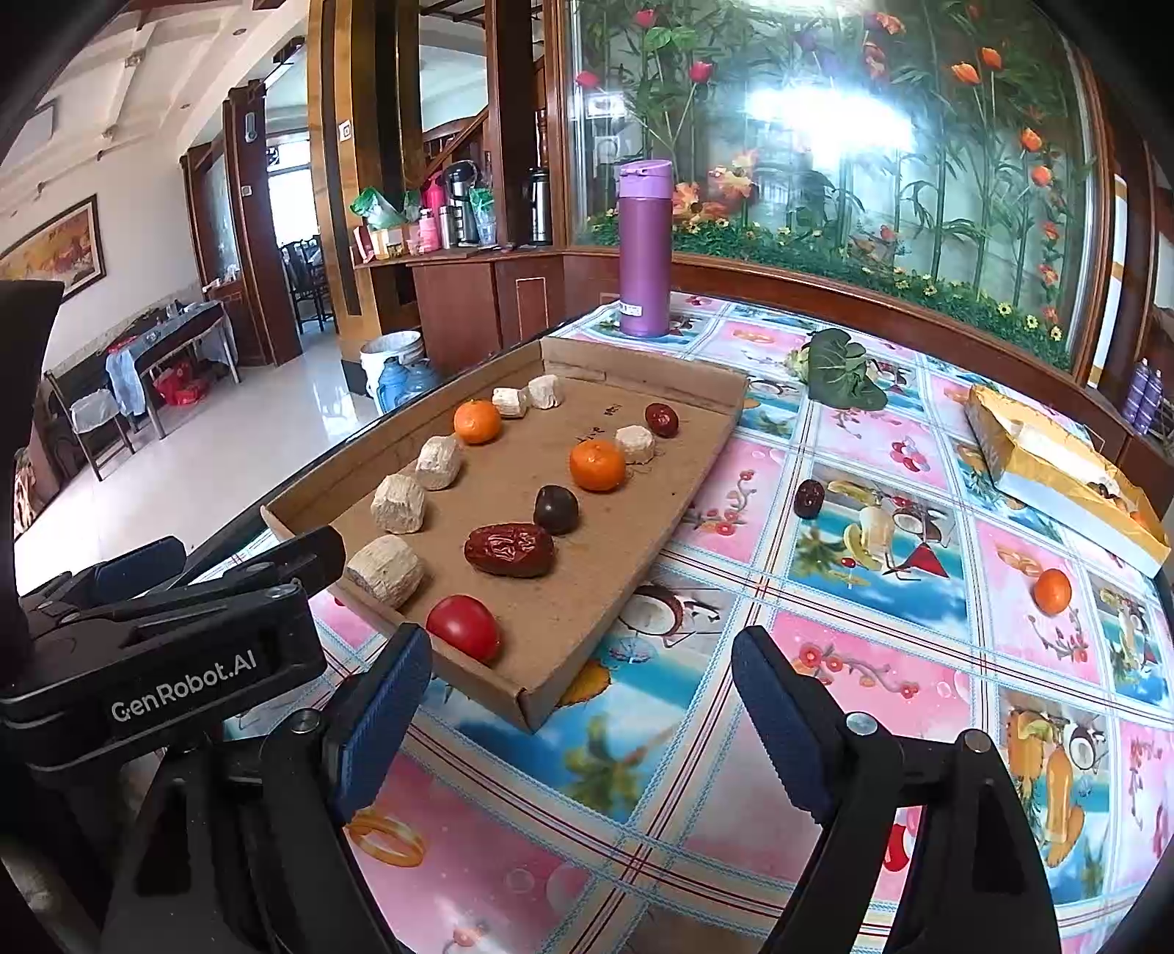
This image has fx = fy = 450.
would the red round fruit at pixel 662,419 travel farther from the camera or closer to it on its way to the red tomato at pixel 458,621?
Closer.

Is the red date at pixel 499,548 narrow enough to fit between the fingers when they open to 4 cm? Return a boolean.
True

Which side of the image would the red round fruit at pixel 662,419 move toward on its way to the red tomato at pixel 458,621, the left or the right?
Left.

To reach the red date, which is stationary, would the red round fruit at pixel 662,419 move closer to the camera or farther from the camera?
Closer.

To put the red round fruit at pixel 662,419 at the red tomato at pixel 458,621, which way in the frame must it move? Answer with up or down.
Down.

